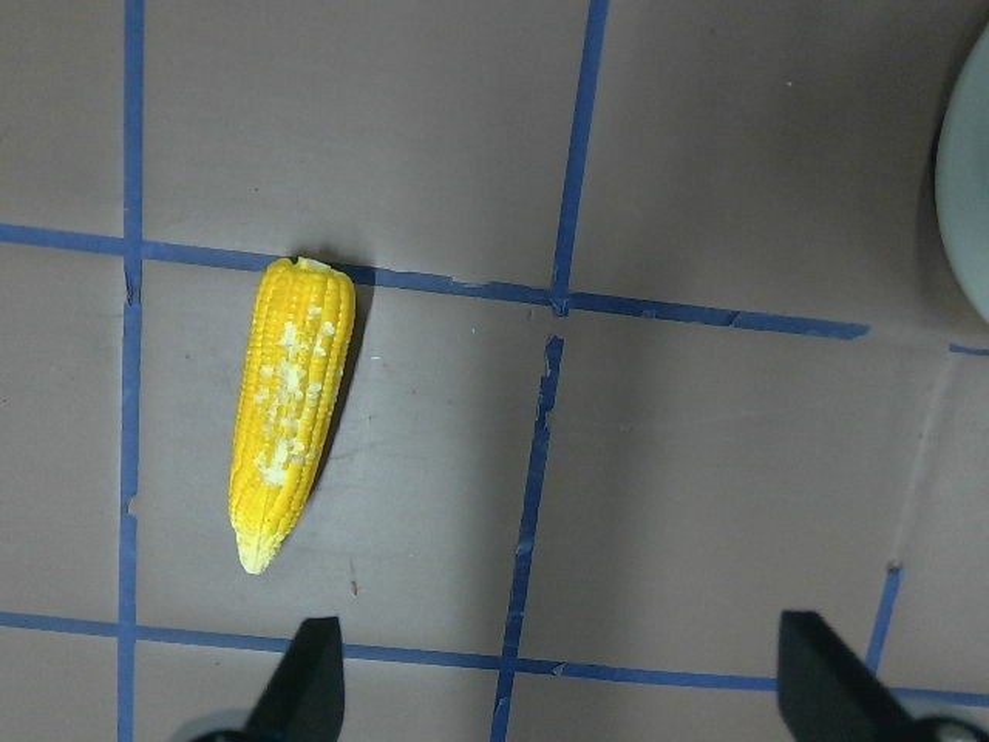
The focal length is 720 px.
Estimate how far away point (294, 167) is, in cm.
38.6
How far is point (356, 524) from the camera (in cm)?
43.4
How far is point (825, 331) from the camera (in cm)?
41.7
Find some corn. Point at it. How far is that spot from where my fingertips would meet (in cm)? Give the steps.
Where the fingertips would meet: at (554, 630), depth ≈ 16.0 cm
Corn: at (303, 305), depth ≈ 35.7 cm
Ahead = object depth − fingertip depth = 35.7 − 16.0 = 19.7 cm
Right of the fingertips ≈ -10.9 cm
Down from the fingertips ≈ -9.2 cm
Total distance = √(ahead² + right² + down²) = √(19.7² + (-10.9)² + (-9.2)²) = 24.3 cm
